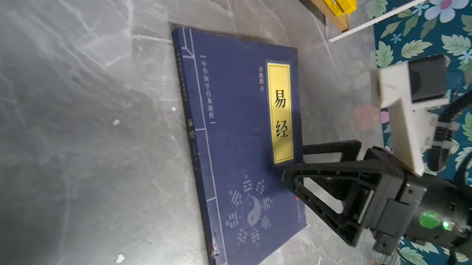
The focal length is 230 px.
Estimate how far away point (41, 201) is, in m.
0.11
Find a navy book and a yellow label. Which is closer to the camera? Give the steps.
Navy book: at (238, 76), depth ≈ 19.8 cm
Yellow label: at (278, 72), depth ≈ 23.8 cm
Comparison: 19.8 < 23.8
Closer: navy book
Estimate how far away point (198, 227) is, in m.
0.17
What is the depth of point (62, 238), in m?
0.11
